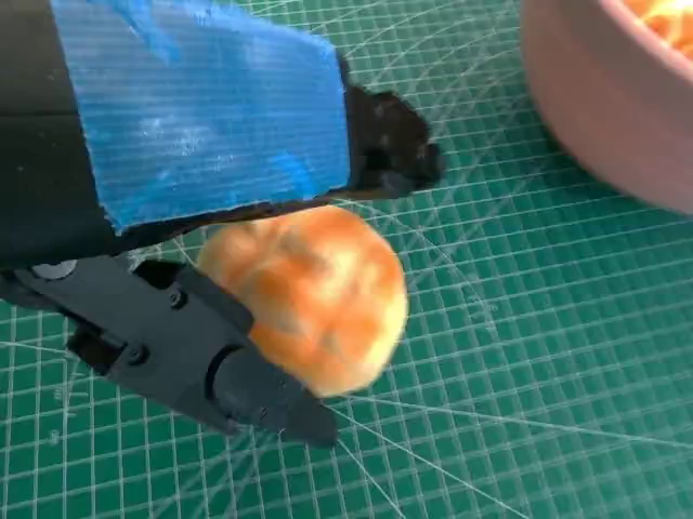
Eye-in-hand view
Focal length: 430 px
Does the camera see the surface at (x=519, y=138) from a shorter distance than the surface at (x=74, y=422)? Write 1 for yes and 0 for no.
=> 0
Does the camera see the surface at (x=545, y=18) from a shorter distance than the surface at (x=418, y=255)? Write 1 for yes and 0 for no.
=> 1
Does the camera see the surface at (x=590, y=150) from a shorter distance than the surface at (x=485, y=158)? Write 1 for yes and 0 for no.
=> 1
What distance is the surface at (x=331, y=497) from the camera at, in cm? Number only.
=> 15.4
